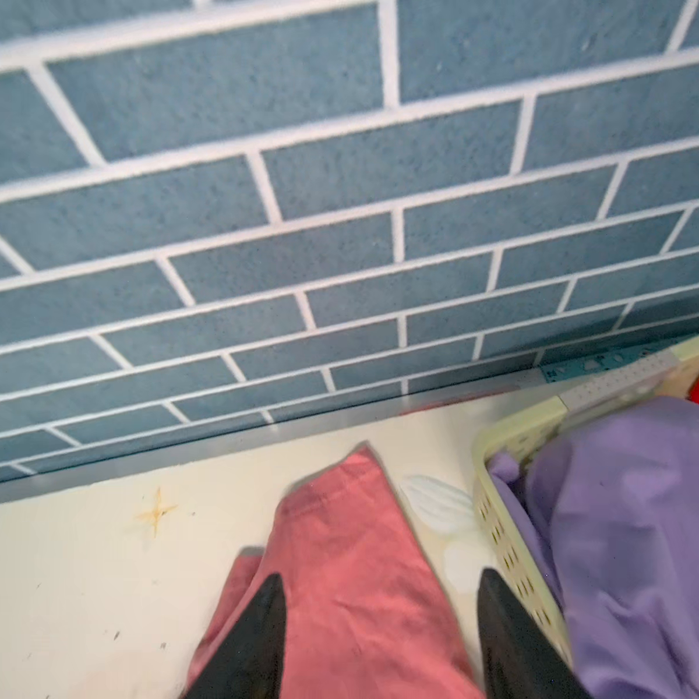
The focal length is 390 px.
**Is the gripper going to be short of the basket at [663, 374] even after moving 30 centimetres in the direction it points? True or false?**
false

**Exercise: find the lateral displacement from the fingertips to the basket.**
18.3 centimetres right

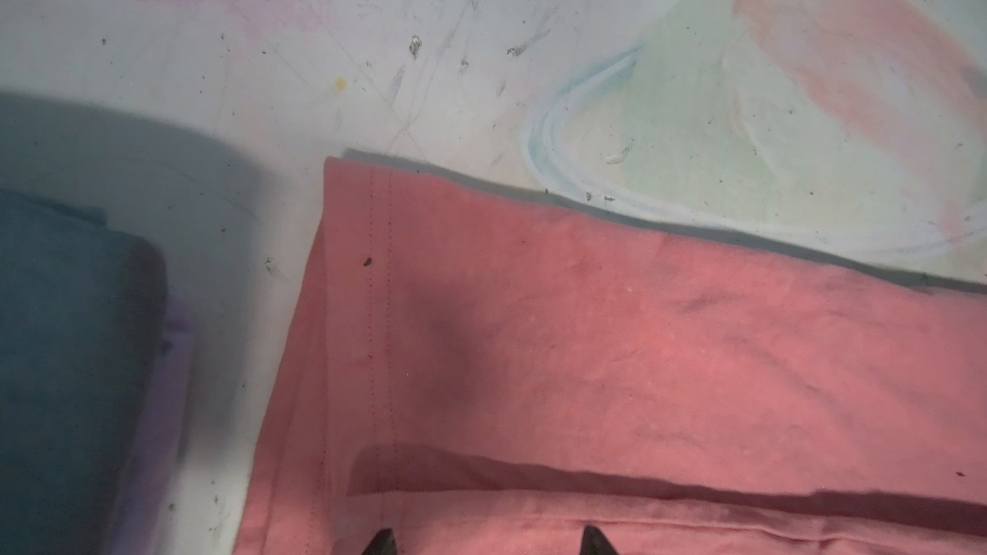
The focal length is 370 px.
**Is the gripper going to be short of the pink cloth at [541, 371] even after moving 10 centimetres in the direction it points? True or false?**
false

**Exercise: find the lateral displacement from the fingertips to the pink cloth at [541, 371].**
2.3 centimetres right

